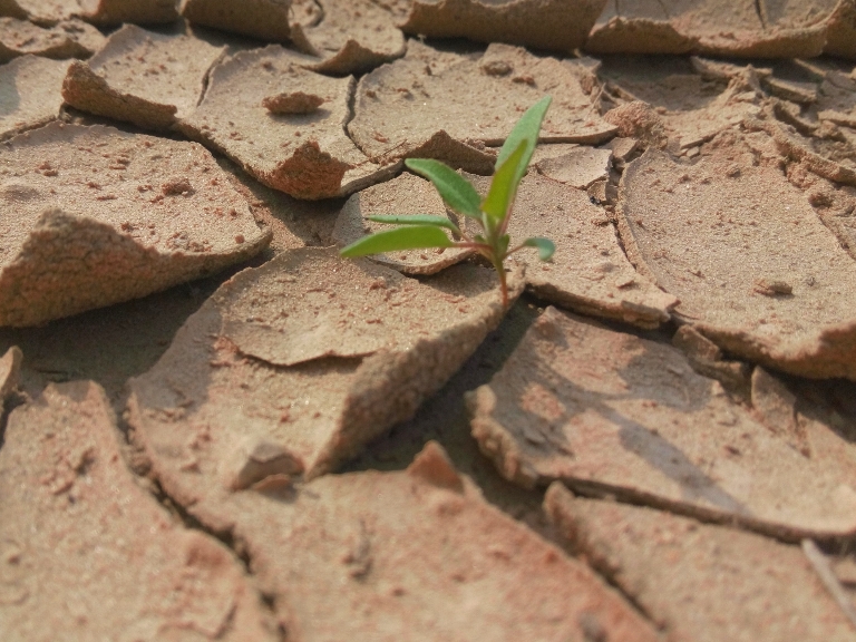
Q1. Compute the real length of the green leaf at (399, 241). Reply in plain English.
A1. Maybe 2.5 cm.

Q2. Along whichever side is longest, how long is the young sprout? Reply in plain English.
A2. My estimate is 6.0 cm.

